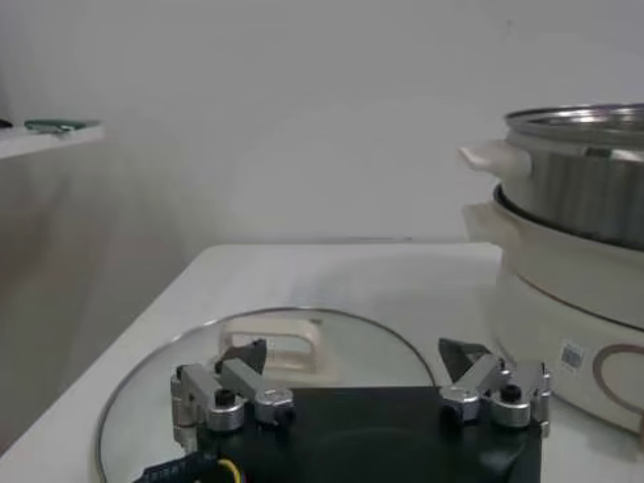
depth from camera for point [520, 79] 609mm.
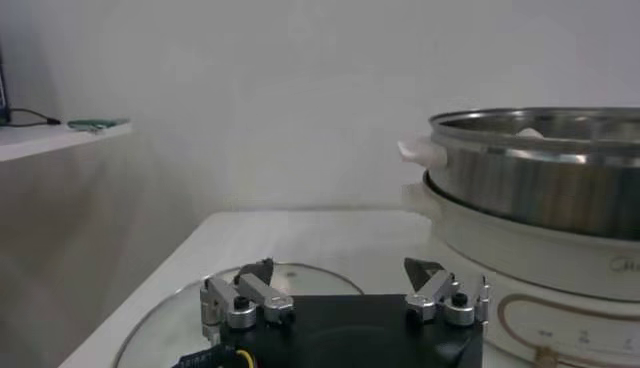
depth from camera for point [416, 134] 662mm.
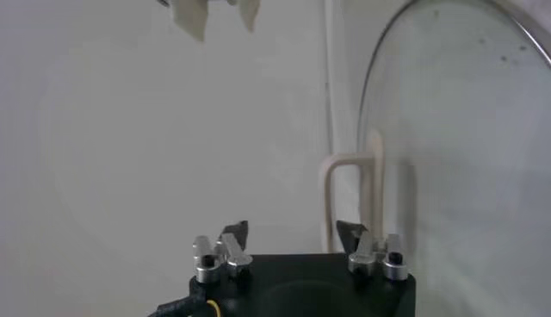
depth from camera for point [184, 140] 596mm.
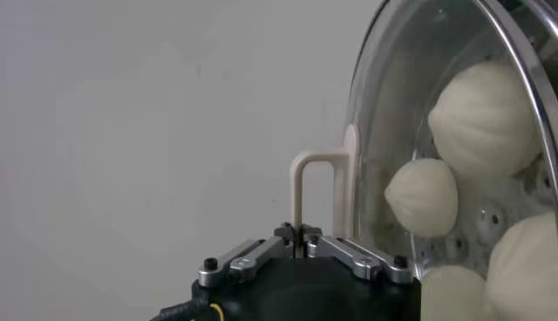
depth from camera for point [452, 144] 195mm.
